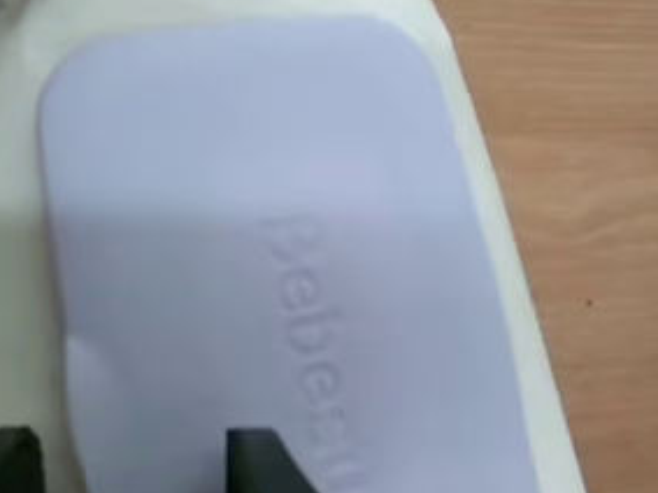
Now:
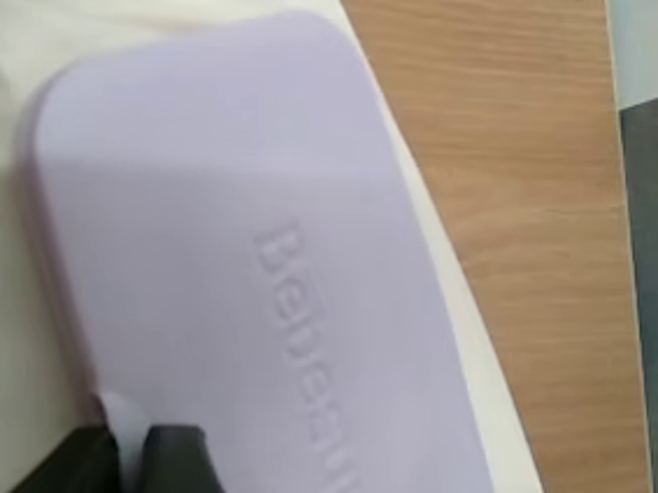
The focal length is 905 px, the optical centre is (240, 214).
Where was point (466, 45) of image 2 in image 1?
[579, 21]
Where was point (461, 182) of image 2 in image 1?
[585, 155]
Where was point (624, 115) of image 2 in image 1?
out of view
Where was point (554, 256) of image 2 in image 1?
out of view
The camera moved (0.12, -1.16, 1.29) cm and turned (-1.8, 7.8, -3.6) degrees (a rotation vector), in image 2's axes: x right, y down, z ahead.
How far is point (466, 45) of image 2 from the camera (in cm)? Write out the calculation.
Same point in image 1: (579, 21)
Lens distortion: small
Corrected for the turn = (579, 21) rotated by (1.8, -7.8, 3.6) degrees = (458, 17)
Parallax in y = 17 - 45 = -28 px
Pixels from centre = 17 - 214 = -197 px
Depth = (focal length * move down - pixels from centre * move ahead) / parallax = (905 * (-1.16) - (-197) * 1.29) / (-28) = (-1049.8 - (-254.13)) / (-28) = -795.67 / (-28) = 28.4 cm
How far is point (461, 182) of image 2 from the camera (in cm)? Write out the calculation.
Same point in image 1: (585, 155)
Lens distortion: small
Corrected for the turn = (585, 155) rotated by (1.8, -7.8, 3.6) degrees = (454, 147)
Parallax in y = 147 - 182 = -35 px
Pixels from centre = 147 - 214 = -67 px
Depth = (focal length * move down - pixels from centre * move ahead) / parallax = (905 * (-1.16) - (-67) * 1.29) / (-35) = (-1049.8 - (-86.43)) / (-35) = -963.37 / (-35) = 27.5 cm
